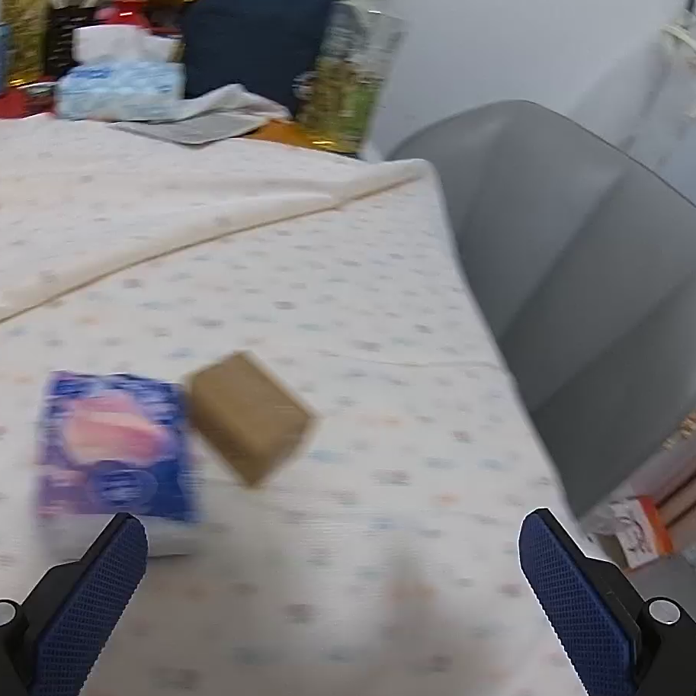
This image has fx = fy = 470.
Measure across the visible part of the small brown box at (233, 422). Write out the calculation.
Real size ~ 3.8 cm
Endpoints: (210, 445), (278, 380)
Apparent size = sqrt((278 - 210)**2 + (445 - 380)**2) = 94 px
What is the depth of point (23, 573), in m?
0.128
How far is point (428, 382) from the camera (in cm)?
26.0
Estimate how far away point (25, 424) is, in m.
0.167
